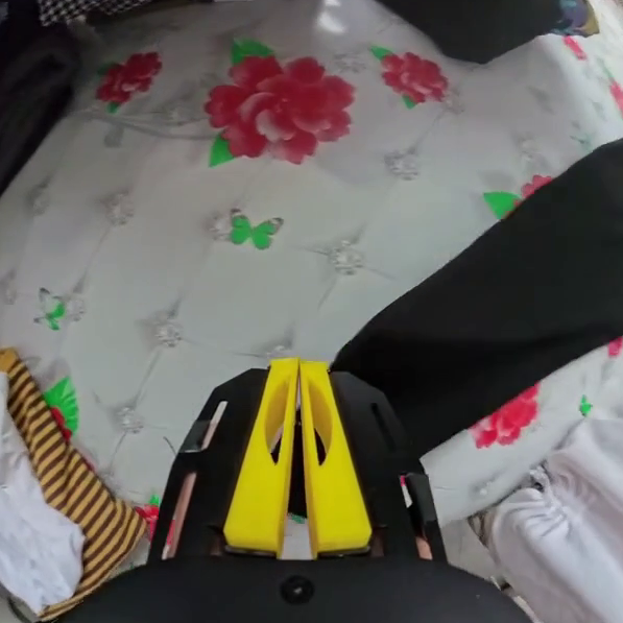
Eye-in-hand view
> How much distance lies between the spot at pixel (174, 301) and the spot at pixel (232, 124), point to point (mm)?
about 184 millimeters
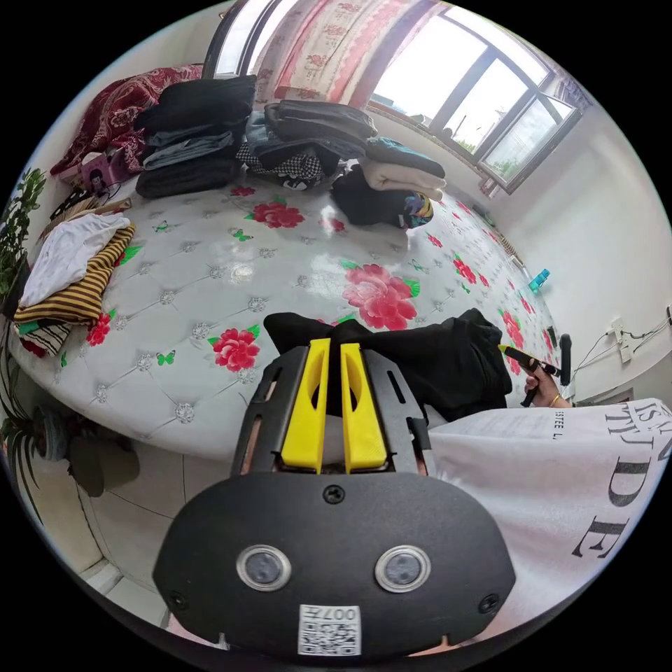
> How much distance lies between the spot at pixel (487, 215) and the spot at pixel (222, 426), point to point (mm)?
about 2712 millimeters
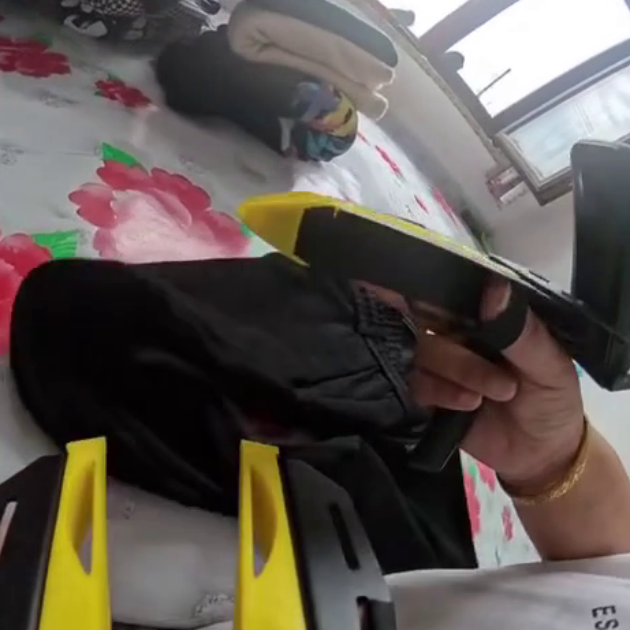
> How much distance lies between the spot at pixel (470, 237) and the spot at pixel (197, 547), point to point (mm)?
about 2132 millimeters
